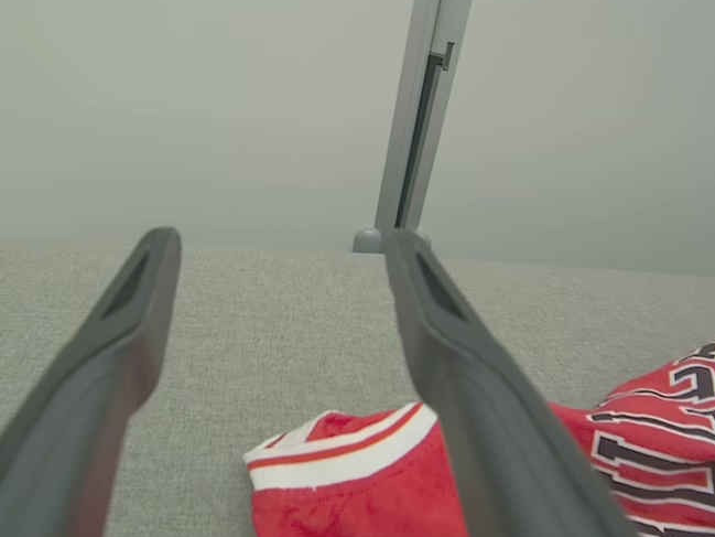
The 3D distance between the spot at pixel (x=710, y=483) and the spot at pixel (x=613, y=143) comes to 23.9 inches.
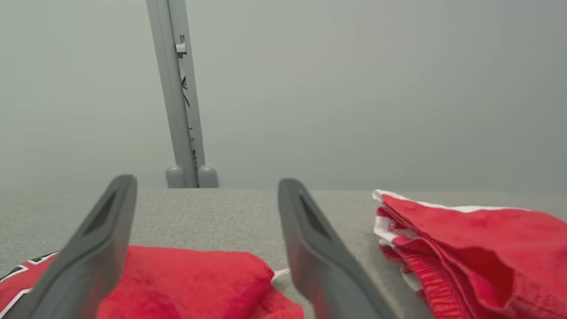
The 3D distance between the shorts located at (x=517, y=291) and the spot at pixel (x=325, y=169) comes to 21.7 inches.
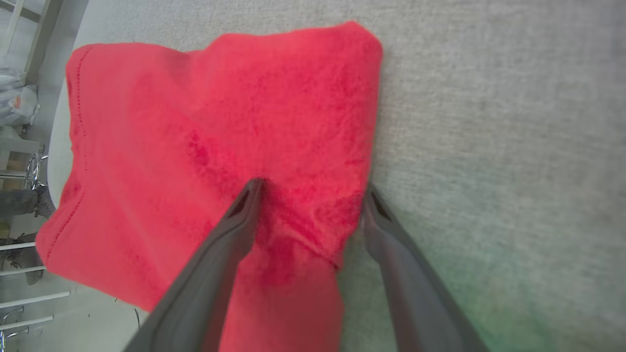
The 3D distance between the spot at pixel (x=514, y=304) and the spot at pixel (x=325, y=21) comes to 5.3 inches.
